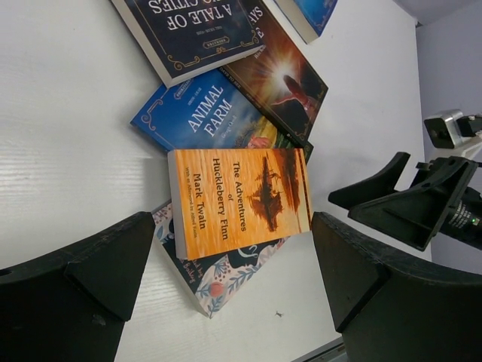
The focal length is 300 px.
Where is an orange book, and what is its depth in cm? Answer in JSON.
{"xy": [239, 199], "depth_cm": 31.4}
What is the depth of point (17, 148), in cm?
24.0
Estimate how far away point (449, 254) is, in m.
0.72
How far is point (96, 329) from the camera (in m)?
0.09
